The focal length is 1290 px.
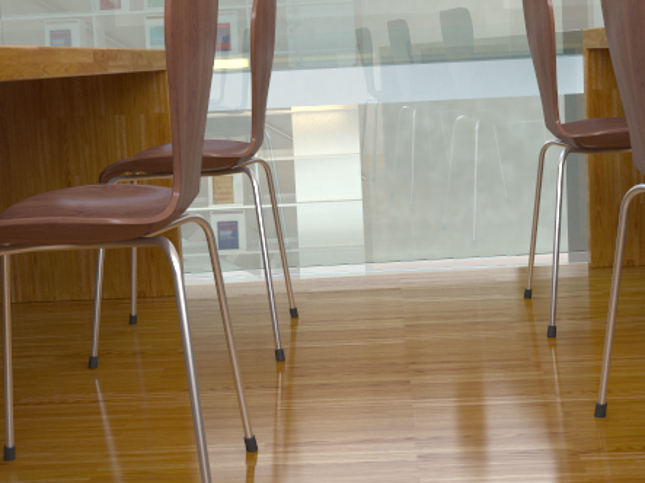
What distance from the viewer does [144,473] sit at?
1824mm

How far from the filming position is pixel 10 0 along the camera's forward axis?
3.20 metres

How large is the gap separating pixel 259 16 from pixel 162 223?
0.96 meters

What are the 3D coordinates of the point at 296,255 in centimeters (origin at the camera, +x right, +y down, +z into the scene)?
(-7, 4, 332)

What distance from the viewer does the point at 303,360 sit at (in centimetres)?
246

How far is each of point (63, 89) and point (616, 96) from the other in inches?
53.9

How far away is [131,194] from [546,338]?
1037mm

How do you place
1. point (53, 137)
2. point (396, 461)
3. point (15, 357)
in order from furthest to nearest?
1. point (53, 137)
2. point (15, 357)
3. point (396, 461)

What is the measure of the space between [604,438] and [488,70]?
157 centimetres

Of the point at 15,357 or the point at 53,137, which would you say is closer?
the point at 15,357

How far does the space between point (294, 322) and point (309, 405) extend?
0.68 meters

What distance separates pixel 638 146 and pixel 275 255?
1.67 m

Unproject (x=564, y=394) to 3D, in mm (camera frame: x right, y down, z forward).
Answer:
(396, 252, 2121)

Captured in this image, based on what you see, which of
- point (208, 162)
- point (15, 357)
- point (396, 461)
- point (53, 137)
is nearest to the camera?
point (396, 461)

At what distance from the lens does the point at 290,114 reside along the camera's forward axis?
3.27 meters

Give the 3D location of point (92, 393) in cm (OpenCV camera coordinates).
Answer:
(-41, 27, 228)

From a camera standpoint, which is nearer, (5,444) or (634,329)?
(5,444)

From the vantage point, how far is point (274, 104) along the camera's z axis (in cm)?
326

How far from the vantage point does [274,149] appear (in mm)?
3280

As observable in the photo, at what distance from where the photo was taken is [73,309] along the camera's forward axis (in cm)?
309

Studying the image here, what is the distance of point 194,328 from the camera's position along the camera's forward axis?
9.19 feet

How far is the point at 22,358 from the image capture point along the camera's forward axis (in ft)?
8.50
